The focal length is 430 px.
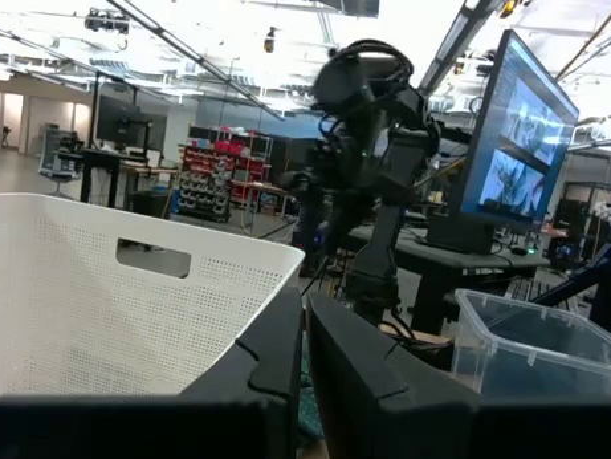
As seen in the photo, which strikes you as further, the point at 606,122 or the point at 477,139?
the point at 606,122

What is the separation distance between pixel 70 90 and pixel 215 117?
5.705 ft

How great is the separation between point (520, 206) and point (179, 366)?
1089 mm

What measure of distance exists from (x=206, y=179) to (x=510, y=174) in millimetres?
3824

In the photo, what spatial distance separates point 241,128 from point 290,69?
35.02 inches

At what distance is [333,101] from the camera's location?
1.618 feet

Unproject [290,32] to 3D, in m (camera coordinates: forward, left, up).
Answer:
(4.862, 0.174, 2.227)

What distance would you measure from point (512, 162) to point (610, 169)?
4.363m

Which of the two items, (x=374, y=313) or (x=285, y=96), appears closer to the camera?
(x=374, y=313)

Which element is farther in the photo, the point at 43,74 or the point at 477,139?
the point at 43,74

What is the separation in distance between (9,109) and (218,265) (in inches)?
223.28

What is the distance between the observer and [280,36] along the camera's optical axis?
4.933 meters

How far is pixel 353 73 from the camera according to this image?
497 millimetres

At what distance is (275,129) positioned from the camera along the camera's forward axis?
17.091 ft

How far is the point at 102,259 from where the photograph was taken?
1.362ft

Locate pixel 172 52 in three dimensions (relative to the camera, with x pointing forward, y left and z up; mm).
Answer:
(4983, 1583, 2110)

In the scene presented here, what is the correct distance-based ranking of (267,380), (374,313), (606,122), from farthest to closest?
(606,122) → (374,313) → (267,380)

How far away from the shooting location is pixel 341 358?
0.248 feet

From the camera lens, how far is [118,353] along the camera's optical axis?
0.414m

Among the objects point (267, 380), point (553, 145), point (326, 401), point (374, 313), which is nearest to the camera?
point (267, 380)

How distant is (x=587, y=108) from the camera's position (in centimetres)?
448.0

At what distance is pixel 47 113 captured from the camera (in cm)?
480.8

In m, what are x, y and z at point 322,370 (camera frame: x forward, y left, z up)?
(0.089, -0.003, -0.029)
